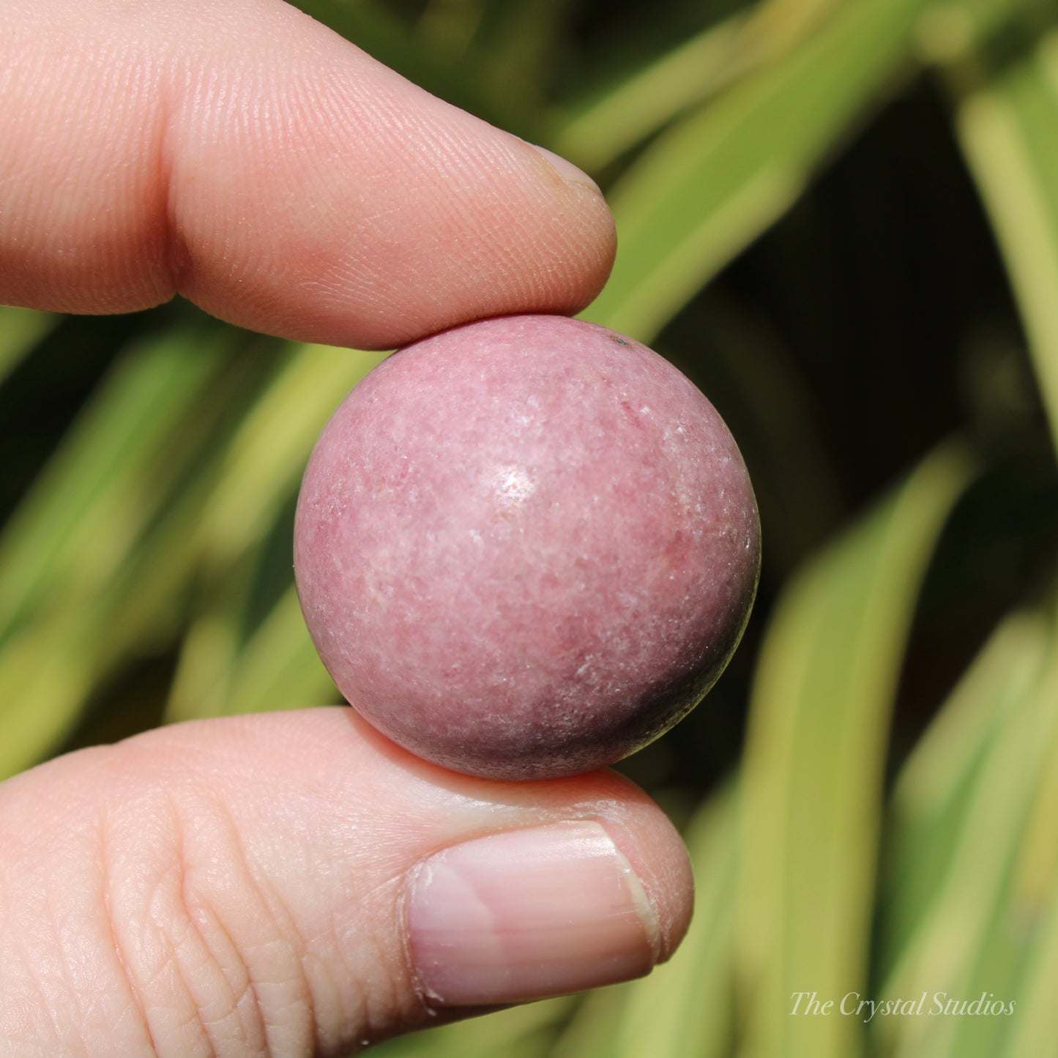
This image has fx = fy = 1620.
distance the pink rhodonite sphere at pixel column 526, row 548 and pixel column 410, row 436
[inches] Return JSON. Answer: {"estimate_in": 0.4}
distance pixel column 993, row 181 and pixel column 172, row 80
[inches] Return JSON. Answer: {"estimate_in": 2.5}
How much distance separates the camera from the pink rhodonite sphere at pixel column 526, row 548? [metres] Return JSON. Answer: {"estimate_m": 0.092}
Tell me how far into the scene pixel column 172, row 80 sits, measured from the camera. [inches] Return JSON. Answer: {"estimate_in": 4.3}
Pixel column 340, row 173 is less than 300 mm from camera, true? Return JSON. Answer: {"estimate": true}
